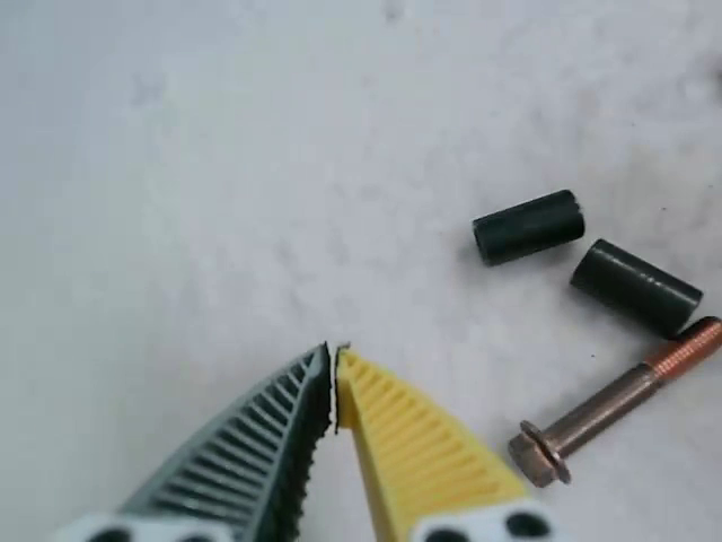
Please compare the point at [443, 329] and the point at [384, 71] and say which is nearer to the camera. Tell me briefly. The point at [443, 329].
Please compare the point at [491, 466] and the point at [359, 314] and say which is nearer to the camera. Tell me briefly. The point at [491, 466].
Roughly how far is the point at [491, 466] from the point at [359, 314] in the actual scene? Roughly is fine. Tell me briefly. Straight line: 109 mm.
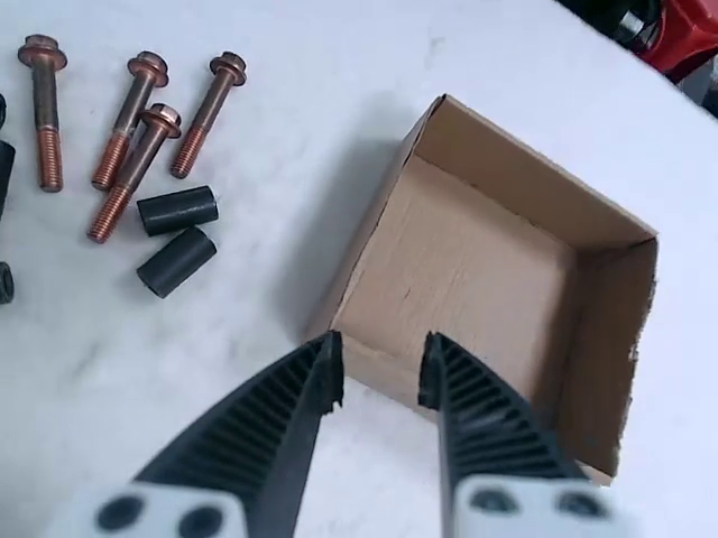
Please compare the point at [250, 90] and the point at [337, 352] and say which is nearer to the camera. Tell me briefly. The point at [337, 352].
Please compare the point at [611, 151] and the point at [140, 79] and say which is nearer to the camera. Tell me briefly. The point at [140, 79].
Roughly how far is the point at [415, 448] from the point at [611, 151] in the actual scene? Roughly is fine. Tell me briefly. Straight line: 260 mm.
